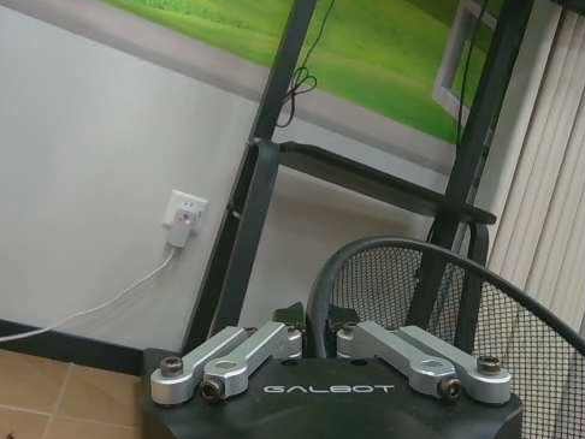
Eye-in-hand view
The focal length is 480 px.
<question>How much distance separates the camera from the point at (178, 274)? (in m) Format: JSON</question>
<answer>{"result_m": 1.099}</answer>
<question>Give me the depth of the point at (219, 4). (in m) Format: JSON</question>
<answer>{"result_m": 1.068}</answer>
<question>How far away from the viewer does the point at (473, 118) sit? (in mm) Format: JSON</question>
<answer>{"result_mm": 1170}</answer>
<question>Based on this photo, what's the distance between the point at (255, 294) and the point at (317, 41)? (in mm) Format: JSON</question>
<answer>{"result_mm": 632}</answer>
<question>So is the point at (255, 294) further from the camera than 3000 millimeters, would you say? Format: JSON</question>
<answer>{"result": false}</answer>
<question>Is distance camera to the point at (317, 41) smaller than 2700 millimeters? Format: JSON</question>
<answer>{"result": true}</answer>
